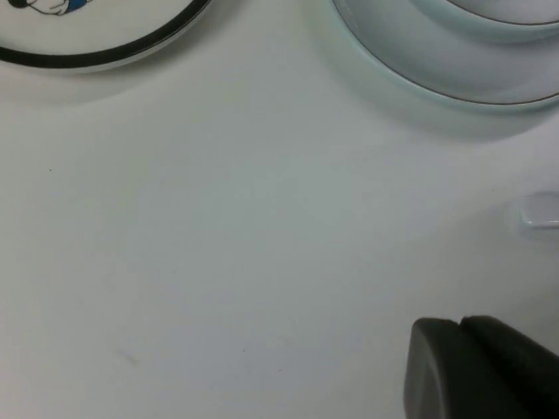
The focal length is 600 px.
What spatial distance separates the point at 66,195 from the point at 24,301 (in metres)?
0.056

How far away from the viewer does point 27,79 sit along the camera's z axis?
310 mm

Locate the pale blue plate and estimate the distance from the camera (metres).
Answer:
(397, 49), 0.340 metres

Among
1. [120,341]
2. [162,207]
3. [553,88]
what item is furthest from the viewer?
[553,88]

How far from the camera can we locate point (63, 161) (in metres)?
0.299

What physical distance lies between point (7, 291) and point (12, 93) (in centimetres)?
10.5

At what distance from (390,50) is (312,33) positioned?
44 mm

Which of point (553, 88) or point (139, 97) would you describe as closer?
point (139, 97)

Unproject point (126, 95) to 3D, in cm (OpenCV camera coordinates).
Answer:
(-8.1, -6.1, 31.6)

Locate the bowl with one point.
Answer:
[516, 19]

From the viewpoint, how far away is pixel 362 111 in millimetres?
335

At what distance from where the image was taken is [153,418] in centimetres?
26.8

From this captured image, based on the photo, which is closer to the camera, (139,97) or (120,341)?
(120,341)

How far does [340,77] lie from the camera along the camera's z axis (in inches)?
13.38

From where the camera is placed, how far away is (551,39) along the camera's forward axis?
0.356 meters

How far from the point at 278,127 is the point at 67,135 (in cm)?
11.1

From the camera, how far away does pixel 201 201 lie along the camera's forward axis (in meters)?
0.304

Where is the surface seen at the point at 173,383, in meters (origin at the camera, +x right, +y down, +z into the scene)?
(-0.049, 0.080, 0.274)

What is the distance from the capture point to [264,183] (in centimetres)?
31.3
